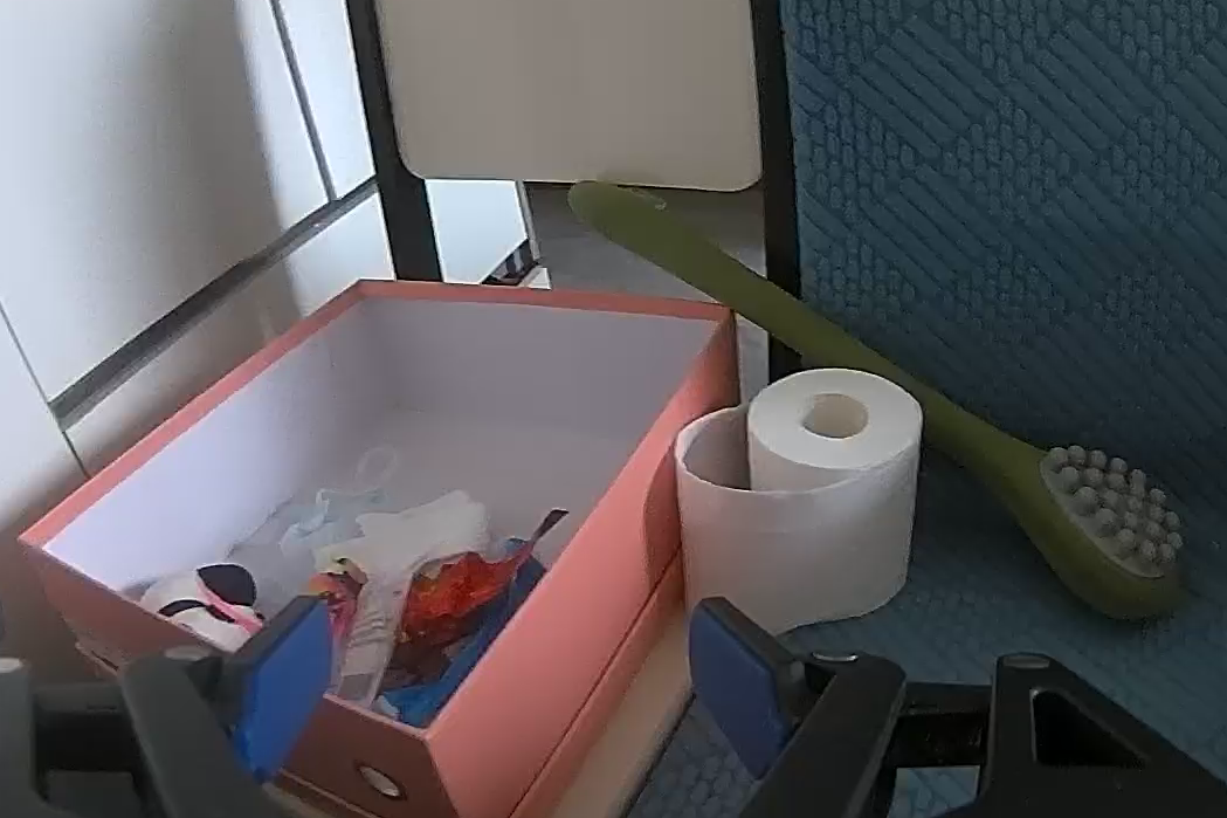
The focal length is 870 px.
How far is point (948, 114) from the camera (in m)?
0.403
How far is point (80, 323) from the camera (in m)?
0.596
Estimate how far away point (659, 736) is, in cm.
40.7
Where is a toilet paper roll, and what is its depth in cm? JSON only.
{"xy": [818, 551], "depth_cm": 40.5}
